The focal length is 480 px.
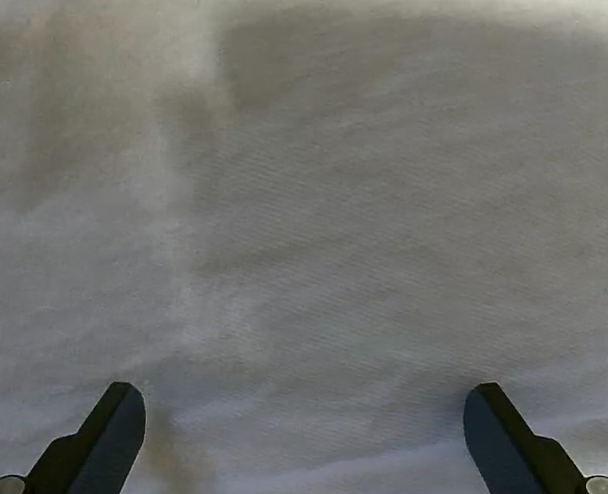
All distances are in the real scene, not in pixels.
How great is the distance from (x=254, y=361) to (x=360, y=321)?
0.085ft

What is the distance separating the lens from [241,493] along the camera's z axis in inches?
4.41

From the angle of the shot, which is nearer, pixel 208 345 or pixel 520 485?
pixel 520 485

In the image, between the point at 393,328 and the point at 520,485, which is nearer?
the point at 520,485

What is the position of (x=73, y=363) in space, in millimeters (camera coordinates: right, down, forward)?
(-61, 31, 114)

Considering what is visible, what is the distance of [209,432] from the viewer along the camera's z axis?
0.112 m

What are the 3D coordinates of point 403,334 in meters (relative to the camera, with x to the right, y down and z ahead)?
(0.022, 0.019, 0.103)

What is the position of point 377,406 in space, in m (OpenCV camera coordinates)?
(0.017, 0.037, 0.106)

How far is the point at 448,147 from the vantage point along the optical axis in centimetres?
9.7

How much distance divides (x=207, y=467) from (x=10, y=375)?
6.3cm

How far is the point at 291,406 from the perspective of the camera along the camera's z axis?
4.26 inches

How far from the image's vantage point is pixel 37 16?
0.100 meters

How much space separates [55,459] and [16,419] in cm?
5.9

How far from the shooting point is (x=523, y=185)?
9.7 cm

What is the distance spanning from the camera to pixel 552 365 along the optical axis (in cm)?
10.0

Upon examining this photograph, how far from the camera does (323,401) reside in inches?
4.22

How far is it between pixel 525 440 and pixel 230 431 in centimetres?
6.9

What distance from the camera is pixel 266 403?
0.109 metres

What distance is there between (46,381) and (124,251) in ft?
0.153

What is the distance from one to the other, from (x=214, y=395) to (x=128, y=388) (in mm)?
21

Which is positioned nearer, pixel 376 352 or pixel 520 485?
pixel 520 485
